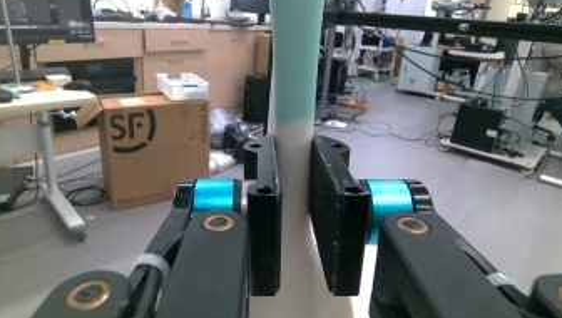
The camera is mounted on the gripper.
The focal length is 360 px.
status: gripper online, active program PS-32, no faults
How much distance separates the camera from the point located at (x=296, y=57), in m? Digits only. -> 0.090
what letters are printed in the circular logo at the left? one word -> SF
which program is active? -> The active program is PS-32.
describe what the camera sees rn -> A black two-jaw gripper with shiny blue parts is around an upright pale object with a green upper part, in a cluttered lab with desks, cables and equipment.
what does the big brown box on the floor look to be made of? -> It looks like cardboard.
